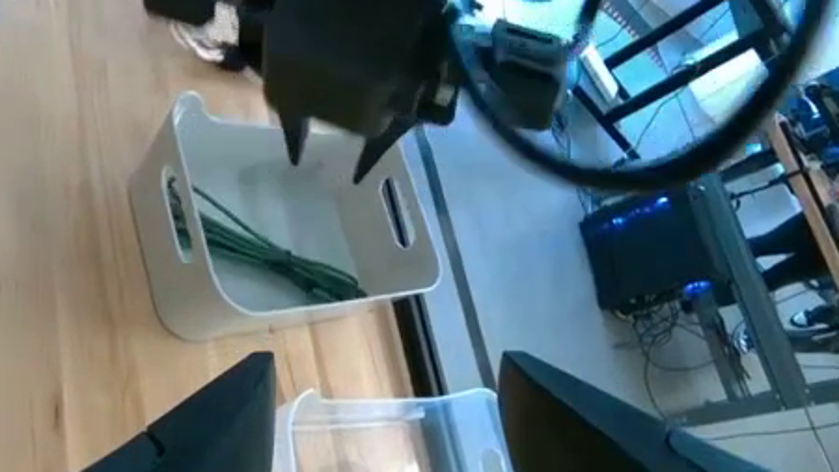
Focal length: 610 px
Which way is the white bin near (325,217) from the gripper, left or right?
left
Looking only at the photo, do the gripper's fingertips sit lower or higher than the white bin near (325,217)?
lower
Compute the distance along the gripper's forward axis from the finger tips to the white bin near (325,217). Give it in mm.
388
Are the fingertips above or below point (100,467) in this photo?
above
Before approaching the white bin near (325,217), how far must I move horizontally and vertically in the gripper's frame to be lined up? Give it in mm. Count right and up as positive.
(-22, -77)
